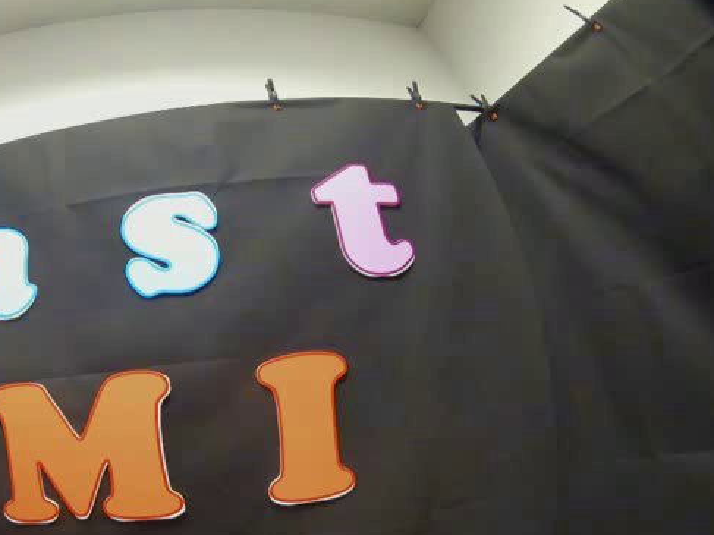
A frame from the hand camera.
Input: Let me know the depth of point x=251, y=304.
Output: It's about 881 millimetres away.
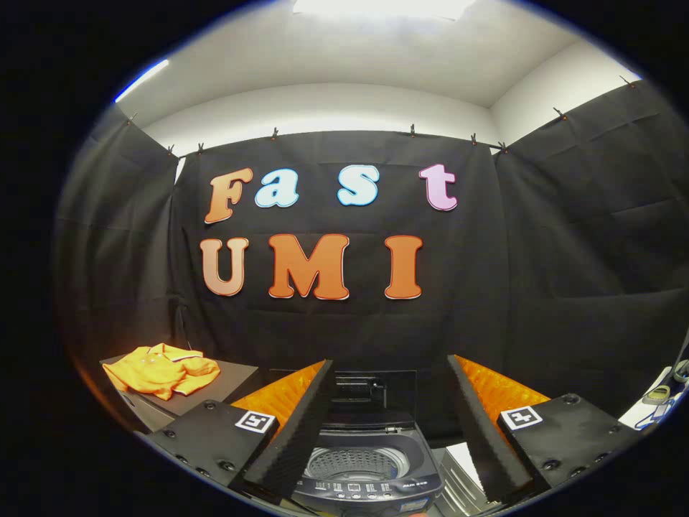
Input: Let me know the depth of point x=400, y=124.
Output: It's about 1233 millimetres away.
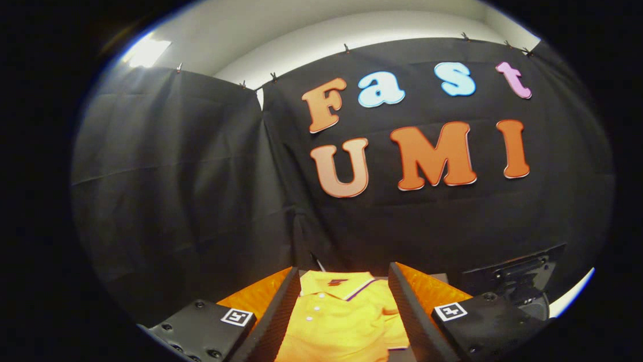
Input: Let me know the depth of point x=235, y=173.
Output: It's about 824 millimetres away.
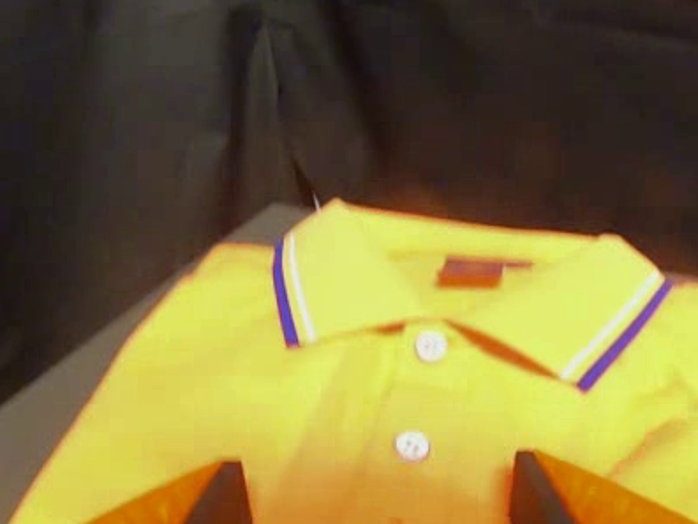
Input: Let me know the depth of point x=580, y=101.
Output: It's about 705 millimetres away.
